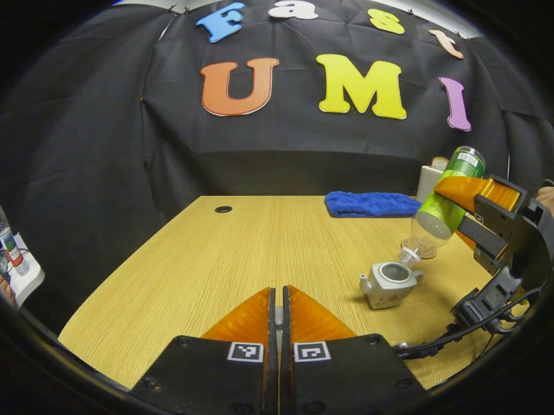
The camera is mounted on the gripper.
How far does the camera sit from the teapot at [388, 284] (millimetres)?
Its depth is about 190 mm.

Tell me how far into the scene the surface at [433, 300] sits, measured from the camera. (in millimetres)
Roughly 197 mm.

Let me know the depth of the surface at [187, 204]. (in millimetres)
Somewhere near 725 mm.

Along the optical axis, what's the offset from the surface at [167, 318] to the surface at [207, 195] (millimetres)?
The surface at [207, 195] is 536 mm farther back.

